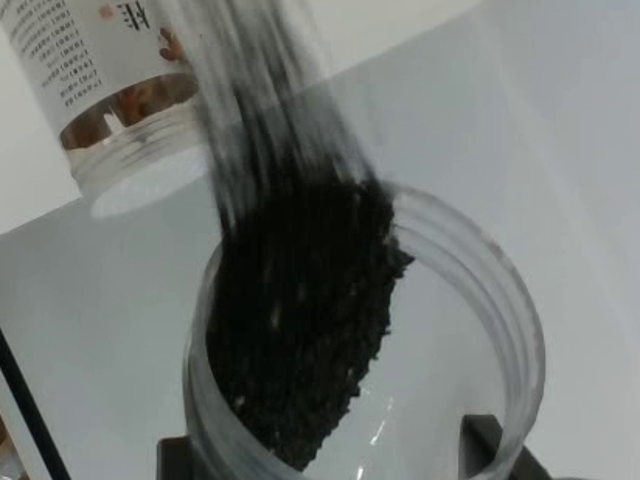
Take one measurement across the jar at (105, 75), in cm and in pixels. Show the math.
True span: about 6.0 cm
Opposite edges: (40, 106), (179, 42)
Apparent span = sqrt((179 - 40)^2 + (106 - 42)^2) = 153 px
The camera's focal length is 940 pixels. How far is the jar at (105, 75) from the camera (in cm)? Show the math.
Depth = focal length * true span / apparent span = 940 * 6.0 / 153 = 36.9 cm
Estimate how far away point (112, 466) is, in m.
1.157
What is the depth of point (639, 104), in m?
0.968
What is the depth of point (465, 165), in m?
1.018
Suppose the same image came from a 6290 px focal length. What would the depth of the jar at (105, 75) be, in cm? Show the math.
Depth = focal length * true span / apparent span = 6290 * 6.0 / 153 = 246.7 cm
